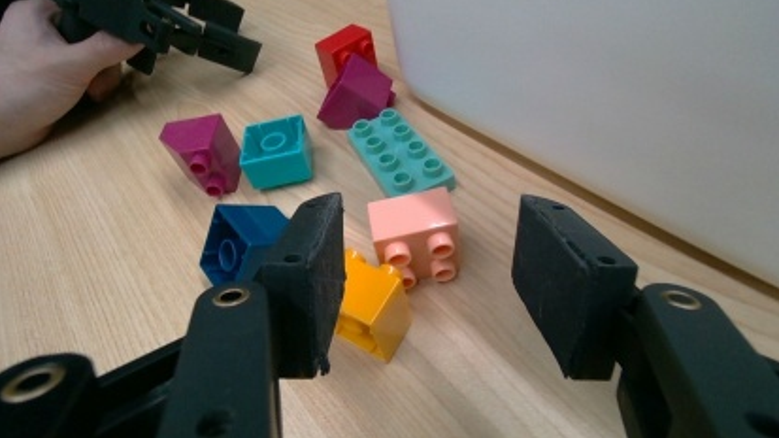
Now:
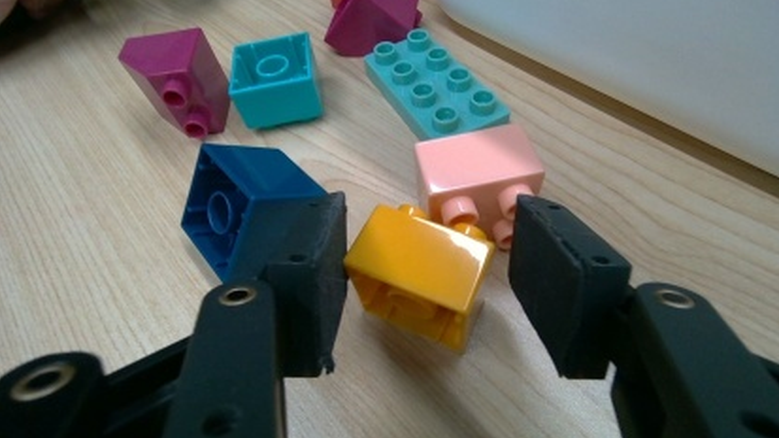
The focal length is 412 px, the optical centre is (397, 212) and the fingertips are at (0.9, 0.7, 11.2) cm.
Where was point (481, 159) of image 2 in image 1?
[414, 214]
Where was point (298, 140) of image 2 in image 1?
[293, 197]
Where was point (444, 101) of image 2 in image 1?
[403, 166]
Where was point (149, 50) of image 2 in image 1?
[182, 131]
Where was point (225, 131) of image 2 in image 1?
[237, 190]
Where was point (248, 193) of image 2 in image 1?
[247, 241]
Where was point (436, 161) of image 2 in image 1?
[381, 216]
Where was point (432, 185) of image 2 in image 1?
[377, 234]
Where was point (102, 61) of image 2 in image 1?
[145, 135]
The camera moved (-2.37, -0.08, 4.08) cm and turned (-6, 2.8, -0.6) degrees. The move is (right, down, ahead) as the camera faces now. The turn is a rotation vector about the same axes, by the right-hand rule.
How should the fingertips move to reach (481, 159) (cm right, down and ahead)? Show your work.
Match in image 1: (414, 214)
Lens distortion: small
Without the rotation = (414, 214) rotated by (6, -2.8, 0.6) degrees = (394, 171)
Disparity in x = 394 - 481 = -87 px
Pixels from centre = 394 - 397 = -3 px
Depth = (focal length * move right - pixels from centre * move ahead) / disparity = (412 * (-2.37) - (-3) * 4.08) / (-87) = (-976.44 - (-12.24)) / (-87) = -964.2 / (-87) = 11.1 cm
Right of the camera = (x - centre x) * depth / focal length = (481 - 397) * 11.1 / 412 = 2.3 cm
Down from the camera = (y - centre y) * depth / focal length = (159 - 212) * 11.1 / 412 = -1.4 cm
Offset = (right, down, depth) - fingertips = (2.3, -1.4, 11.1) - (0.9, 0.7, 11.2) = (1.4, -2.1, -0.1) cm
Between the fingers? no
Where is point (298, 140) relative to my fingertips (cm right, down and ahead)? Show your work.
Match in image 1: (293, 197)
Lens distortion: small
Without the rotation = (293, 197) rotated by (6, -2.8, 0.6) degrees = (271, 152)
Disparity in x = 271 - 298 = -27 px
Pixels from centre = 271 - 397 = -126 px
Depth = (focal length * move right - pixels from centre * move ahead) / disparity = (412 * (-2.37) - (-126) * 4.08) / (-27) = (-976.44 - (-514.08)) / (-27) = -462.36 / (-27) = 17.1 cm
Right of the camera = (x - centre x) * depth / focal length = (298 - 397) * 17.1 / 412 = -4.1 cm
Down from the camera = (y - centre y) * depth / focal length = (140 - 212) * 17.1 / 412 = -3.0 cm
Offset = (right, down, depth) - fingertips = (-4.1, -3.0, 17.1) - (0.9, 0.7, 11.2) = (-5.0, -3.7, 5.9) cm
Between the fingers? no
